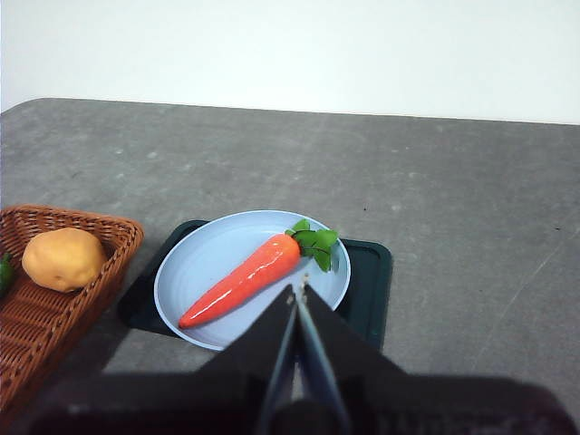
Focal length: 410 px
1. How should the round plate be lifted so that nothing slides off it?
Keep it level and lift slowly.
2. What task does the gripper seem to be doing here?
It seems to be moving food items between the basket and the plate.
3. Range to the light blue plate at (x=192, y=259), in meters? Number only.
0.451
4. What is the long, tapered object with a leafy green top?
It is a carrot, possibly a toy one.
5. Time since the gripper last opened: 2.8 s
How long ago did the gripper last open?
2.8 seconds
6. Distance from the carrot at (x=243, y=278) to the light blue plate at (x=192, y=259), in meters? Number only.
0.081
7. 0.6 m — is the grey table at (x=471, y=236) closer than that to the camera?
yes
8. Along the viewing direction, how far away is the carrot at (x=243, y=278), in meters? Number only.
0.400
